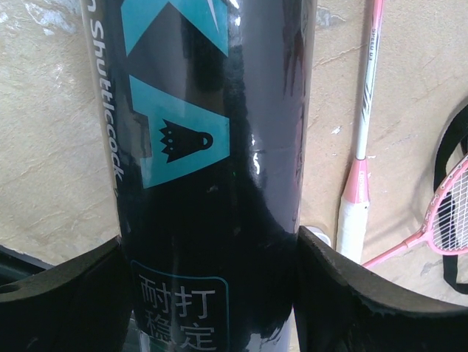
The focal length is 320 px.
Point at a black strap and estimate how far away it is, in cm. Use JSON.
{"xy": [463, 130], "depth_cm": 26.4}
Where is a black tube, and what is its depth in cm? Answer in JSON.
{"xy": [201, 59], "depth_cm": 7.8}
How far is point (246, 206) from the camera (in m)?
0.094
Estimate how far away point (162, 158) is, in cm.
8.7
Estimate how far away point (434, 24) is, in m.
0.215
